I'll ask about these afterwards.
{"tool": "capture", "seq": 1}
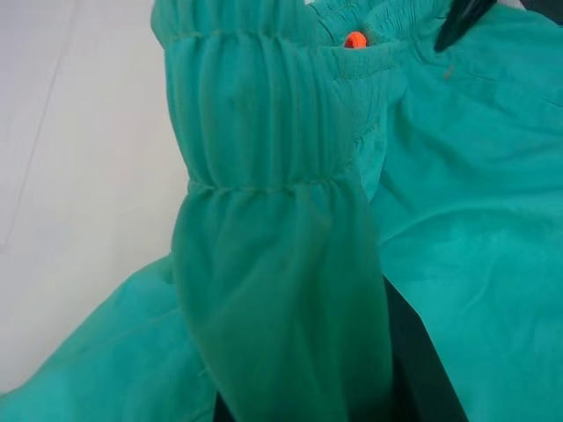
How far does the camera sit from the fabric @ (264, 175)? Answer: approximately 6.5cm
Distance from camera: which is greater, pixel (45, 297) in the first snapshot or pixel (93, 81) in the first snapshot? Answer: pixel (93, 81) in the first snapshot
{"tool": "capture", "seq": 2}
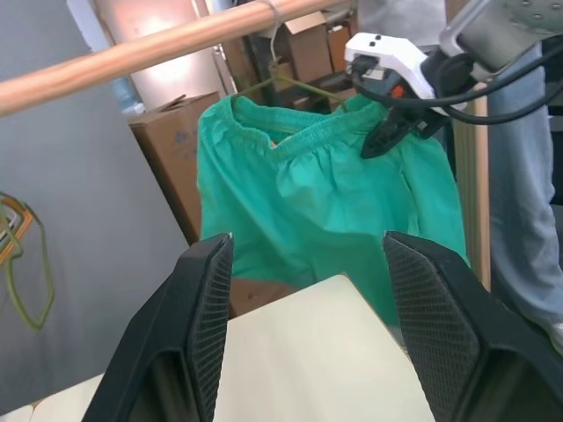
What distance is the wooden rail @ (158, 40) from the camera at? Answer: approximately 34.8cm
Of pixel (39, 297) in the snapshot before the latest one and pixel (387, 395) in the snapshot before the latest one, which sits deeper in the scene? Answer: pixel (39, 297) in the snapshot before the latest one
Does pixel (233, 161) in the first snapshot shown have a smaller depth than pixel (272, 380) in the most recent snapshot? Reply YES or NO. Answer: YES
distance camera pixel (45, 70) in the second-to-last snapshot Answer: approximately 31.5cm
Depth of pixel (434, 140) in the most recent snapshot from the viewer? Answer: approximately 35.7cm
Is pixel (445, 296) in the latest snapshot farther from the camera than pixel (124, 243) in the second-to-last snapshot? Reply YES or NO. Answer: NO
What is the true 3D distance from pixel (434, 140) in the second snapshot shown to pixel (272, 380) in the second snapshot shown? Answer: approximately 28.8cm
